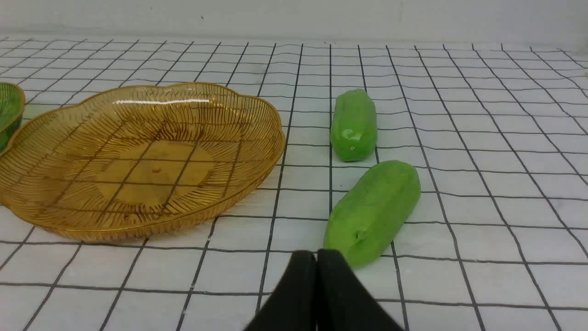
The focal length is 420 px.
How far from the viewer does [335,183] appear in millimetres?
389

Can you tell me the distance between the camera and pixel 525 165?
414mm

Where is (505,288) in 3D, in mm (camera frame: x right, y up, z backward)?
(140, -79, -290)

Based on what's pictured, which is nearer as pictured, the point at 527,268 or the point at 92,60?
the point at 527,268

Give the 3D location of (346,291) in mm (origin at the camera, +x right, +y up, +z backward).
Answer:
(9, -26, -90)

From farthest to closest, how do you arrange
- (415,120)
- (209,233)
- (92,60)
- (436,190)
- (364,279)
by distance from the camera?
(92,60), (415,120), (436,190), (209,233), (364,279)

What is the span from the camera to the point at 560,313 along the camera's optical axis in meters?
0.27

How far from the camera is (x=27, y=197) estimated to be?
0.35 metres

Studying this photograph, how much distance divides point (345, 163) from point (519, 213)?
0.523ft

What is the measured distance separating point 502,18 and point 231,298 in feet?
2.10

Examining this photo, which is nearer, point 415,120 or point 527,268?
point 527,268

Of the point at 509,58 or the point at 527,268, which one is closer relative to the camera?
the point at 527,268

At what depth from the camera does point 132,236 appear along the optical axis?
0.30m

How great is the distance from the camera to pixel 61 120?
422 mm

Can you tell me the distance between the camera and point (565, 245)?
32.3 centimetres

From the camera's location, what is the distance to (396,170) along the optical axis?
33.2 cm

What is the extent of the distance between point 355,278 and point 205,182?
311 millimetres

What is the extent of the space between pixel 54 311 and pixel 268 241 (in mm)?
150

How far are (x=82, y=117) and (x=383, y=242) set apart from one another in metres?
0.34

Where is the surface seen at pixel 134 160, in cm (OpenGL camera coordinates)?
(-16.9, 1.3, -42.0)

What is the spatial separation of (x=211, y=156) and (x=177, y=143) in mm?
48

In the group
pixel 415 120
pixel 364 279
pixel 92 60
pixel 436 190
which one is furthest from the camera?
pixel 92 60

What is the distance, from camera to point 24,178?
14.43 inches
